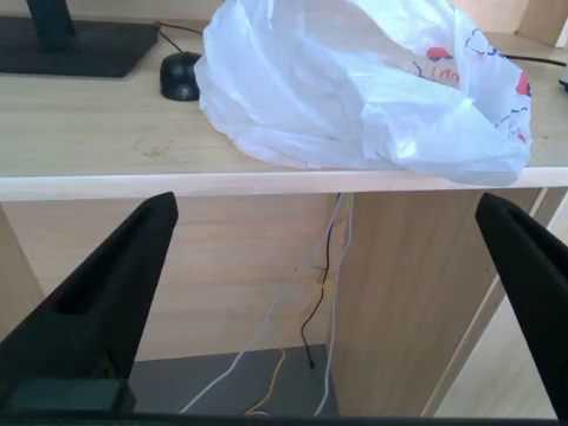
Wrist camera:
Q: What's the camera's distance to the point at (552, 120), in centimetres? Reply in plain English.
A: The point at (552, 120) appears at a camera distance of 38.8 cm.
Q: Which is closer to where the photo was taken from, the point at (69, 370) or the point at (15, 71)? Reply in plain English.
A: Weighing the point at (69, 370) against the point at (15, 71) for camera distance, the nearer is the point at (69, 370).
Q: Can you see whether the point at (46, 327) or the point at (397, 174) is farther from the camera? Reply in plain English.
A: Looking at the point at (46, 327) and the point at (397, 174), the one further back is the point at (397, 174).
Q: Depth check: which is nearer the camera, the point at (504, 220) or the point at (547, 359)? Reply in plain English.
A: Of the point at (504, 220) and the point at (547, 359), the lower depth value goes to the point at (547, 359).
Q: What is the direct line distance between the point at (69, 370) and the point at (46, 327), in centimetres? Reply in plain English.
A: The actual distance between the point at (69, 370) and the point at (46, 327) is close to 1.2 cm.
